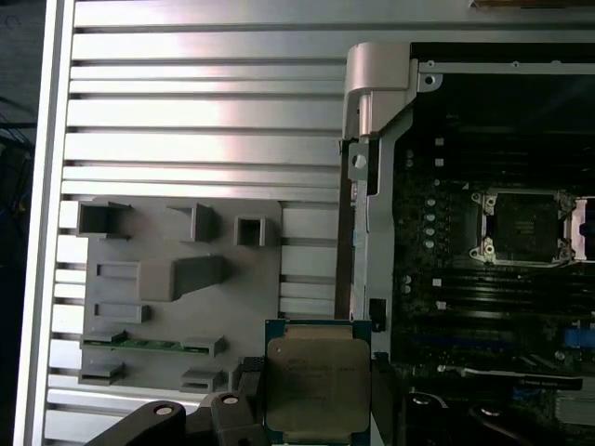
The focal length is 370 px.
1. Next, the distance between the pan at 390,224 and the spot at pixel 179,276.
I don't see any pan in this image.
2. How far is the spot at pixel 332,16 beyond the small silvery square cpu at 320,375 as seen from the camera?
Roughly 25.6 cm.
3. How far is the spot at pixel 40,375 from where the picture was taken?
About 41.8 cm from the camera.
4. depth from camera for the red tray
I can't tell, because I don't see any red tray.
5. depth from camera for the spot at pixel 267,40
The camera is 41.2 cm from the spot at pixel 267,40.
